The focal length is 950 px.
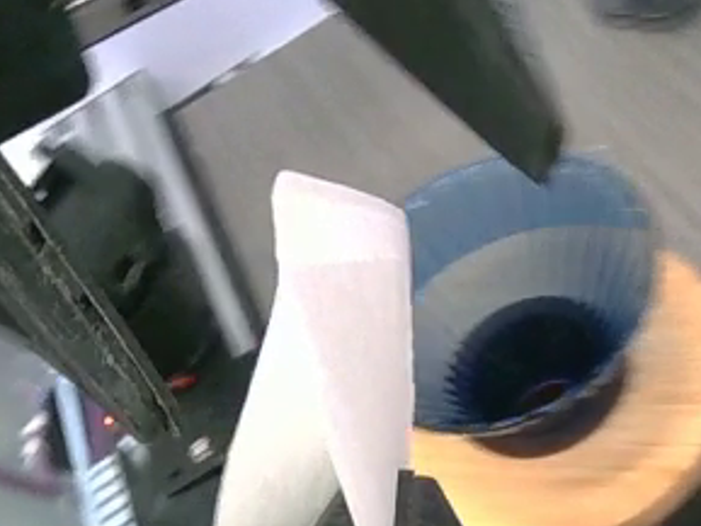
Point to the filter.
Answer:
(321, 359)

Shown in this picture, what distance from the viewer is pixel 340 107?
2.193 ft

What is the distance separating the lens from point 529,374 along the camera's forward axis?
1.053 feet

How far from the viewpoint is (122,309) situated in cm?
50.5

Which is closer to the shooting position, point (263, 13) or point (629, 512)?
point (629, 512)

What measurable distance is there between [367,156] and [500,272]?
1.064 feet

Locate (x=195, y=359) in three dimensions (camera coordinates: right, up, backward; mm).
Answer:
(-90, -57, -558)

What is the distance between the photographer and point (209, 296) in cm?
59.2

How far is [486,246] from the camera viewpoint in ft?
1.004

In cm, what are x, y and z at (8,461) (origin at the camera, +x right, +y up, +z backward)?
(-21.3, -12.5, -59.3)

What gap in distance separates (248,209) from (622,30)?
0.263 m

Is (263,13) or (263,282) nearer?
(263,282)

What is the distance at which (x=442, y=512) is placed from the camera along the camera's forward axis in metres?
0.118

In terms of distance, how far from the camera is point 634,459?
0.867 ft

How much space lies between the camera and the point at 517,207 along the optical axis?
29.5 centimetres

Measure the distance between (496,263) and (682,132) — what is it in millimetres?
265

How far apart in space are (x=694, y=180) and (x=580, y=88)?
10.8cm

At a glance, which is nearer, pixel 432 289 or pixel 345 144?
pixel 432 289
